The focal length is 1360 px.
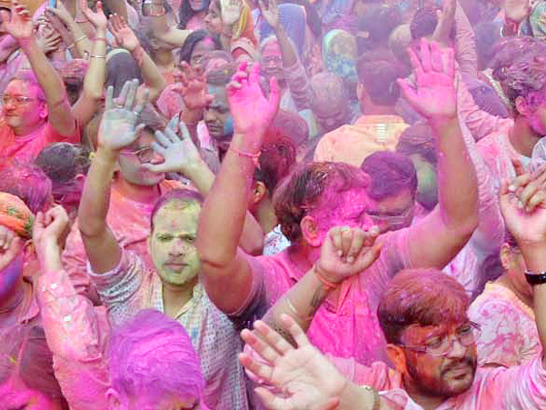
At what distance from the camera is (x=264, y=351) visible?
2860 millimetres

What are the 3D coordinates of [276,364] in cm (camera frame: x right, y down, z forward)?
(1, 33, 286)

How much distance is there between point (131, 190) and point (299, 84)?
187 cm

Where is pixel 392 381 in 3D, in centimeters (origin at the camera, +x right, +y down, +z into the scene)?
(29, 43, 340)

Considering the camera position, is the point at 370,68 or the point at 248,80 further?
the point at 370,68

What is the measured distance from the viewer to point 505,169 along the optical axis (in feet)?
16.7

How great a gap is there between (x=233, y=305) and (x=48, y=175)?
1.38 metres

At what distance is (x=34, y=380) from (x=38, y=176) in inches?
46.5

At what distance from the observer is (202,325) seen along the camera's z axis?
3964 millimetres

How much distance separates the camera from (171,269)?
4.00 meters

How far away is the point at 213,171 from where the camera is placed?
5.29 metres

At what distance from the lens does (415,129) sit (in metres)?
5.20

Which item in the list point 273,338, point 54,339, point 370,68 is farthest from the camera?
point 370,68

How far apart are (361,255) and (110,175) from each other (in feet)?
3.12

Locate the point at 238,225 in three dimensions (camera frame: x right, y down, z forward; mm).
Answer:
(-95, 55, 3752)

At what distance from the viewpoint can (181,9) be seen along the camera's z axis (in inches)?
316

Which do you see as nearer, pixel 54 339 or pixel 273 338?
pixel 273 338

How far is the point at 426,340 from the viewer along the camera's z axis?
11.0 feet

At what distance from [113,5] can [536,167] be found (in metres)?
3.68

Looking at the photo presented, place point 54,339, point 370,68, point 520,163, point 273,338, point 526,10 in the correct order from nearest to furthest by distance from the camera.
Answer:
1. point 273,338
2. point 54,339
3. point 520,163
4. point 370,68
5. point 526,10

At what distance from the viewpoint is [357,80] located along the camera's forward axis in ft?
22.5

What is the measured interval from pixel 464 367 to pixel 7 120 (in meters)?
2.98

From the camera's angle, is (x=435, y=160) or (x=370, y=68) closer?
(x=435, y=160)
